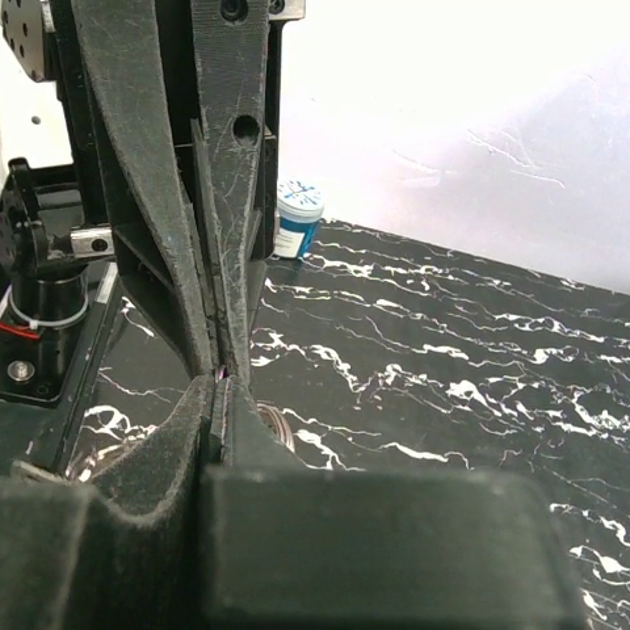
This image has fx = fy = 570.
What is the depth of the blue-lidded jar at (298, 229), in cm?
64.4
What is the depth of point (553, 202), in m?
0.754
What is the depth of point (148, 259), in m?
0.176
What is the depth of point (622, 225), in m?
0.772
